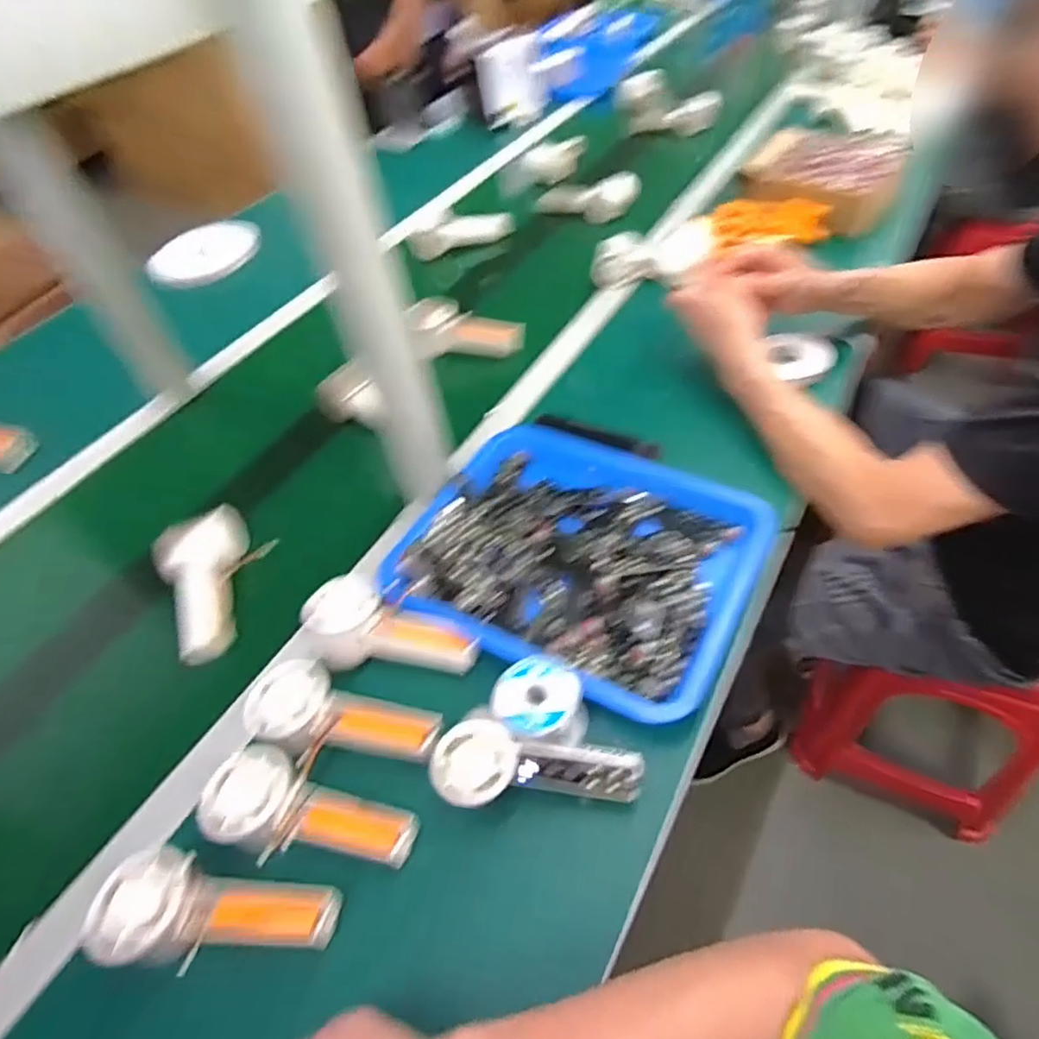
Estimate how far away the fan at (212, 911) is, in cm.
43.8
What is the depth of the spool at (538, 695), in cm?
51.2
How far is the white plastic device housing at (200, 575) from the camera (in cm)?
63.9
